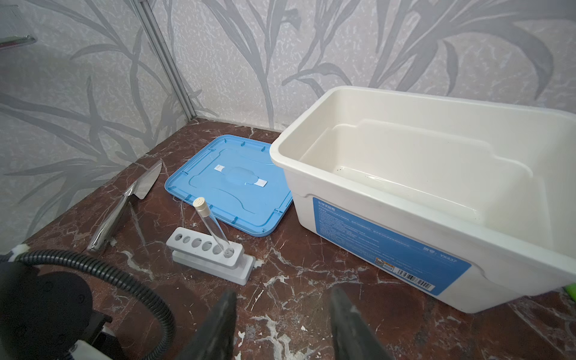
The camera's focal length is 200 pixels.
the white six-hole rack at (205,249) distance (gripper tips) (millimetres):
289
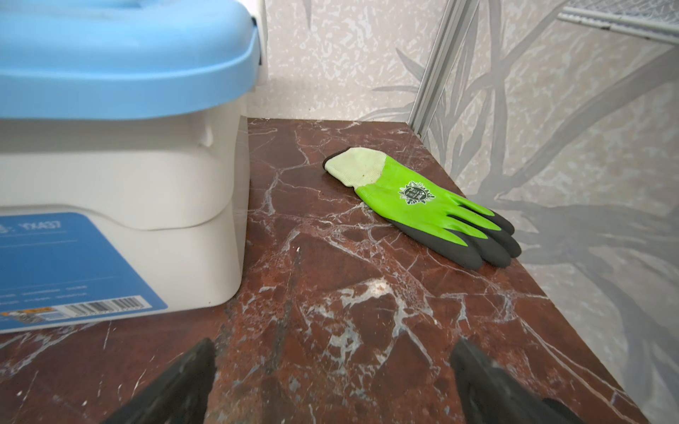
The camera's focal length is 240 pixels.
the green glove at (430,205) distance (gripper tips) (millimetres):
237
